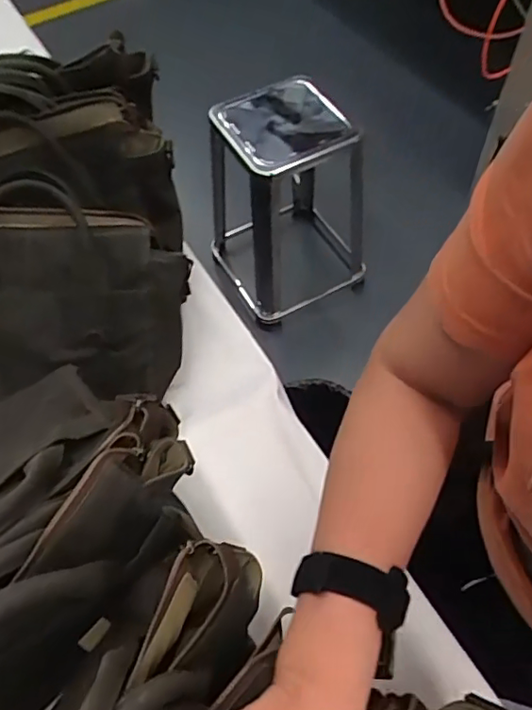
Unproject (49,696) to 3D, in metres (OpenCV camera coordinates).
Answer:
(-0.173, 0.272, 0.447)

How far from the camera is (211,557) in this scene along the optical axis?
0.39 m

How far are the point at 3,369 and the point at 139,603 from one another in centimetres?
27.5

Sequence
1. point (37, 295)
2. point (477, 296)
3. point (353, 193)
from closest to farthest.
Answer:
point (477, 296)
point (37, 295)
point (353, 193)

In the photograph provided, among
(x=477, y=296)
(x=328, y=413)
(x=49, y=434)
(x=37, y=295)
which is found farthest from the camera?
(x=328, y=413)

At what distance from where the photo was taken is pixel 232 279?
1.65 metres

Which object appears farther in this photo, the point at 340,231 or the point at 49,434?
the point at 340,231

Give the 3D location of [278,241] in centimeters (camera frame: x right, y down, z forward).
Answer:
(3.4, -30.3, 149.1)

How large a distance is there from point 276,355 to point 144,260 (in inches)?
41.79

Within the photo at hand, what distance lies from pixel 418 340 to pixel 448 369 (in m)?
0.03

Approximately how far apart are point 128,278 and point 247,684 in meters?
0.38

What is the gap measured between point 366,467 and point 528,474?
121 mm

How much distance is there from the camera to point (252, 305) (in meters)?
1.62

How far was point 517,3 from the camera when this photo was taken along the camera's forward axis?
1.40 metres

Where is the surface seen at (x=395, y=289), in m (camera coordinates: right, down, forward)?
(0.396, -0.200, 1.708)

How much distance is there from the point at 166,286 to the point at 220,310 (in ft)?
0.33

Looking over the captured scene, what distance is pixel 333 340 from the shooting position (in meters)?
1.65

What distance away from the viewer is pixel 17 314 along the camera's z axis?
1.809ft

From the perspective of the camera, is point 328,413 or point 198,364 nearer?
point 198,364

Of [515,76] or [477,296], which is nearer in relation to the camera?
[477,296]

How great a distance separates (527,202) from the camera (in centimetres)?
23.6

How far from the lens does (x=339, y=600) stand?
0.31 m

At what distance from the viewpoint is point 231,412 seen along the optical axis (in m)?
0.60
